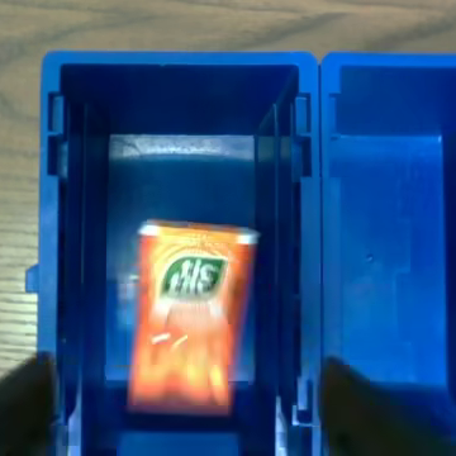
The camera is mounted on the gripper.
[INFO] distance camera to the orange box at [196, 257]: 18.7 cm
[INFO] the orange box lateral position vs fingertips: right: 0.2 cm
